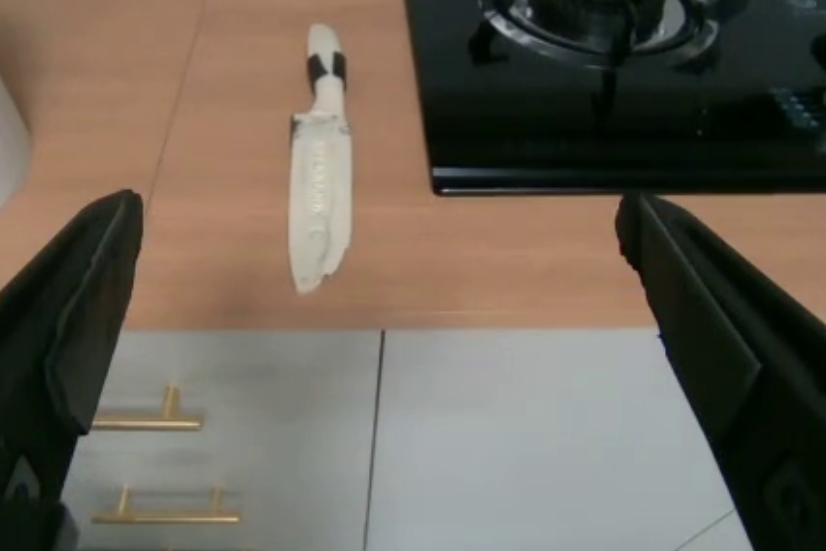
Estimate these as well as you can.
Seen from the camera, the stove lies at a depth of 48 cm.
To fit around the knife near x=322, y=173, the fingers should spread 4 cm.
